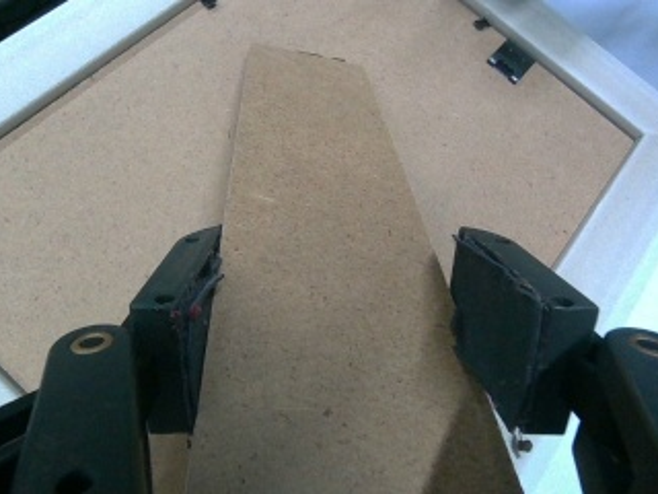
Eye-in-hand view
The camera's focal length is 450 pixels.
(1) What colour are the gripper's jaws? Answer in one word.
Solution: Black
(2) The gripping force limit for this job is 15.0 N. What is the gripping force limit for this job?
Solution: The gripping force limit is 15.0 N.
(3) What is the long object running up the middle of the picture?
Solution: It is a flat strip of board that looks like fibreboard.
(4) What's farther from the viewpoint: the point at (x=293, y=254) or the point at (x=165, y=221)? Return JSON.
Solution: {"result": "point at (x=165, y=221)"}
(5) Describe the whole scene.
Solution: A long strip of brown board lies between two dark gripper jaws. Behind it is a larger brown panel edged by a pale, silvery frame, with small dark clips near the frame.
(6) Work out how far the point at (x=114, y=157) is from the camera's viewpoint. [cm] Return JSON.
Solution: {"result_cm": 16.1}
